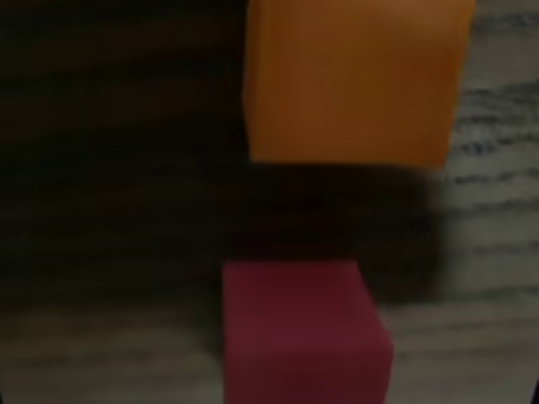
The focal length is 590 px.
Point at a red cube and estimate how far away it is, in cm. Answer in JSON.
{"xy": [305, 361], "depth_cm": 8.7}
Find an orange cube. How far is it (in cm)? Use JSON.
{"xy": [362, 53], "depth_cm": 7.0}
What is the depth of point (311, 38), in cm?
6.9
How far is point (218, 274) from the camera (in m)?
0.111
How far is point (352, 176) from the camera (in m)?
0.105
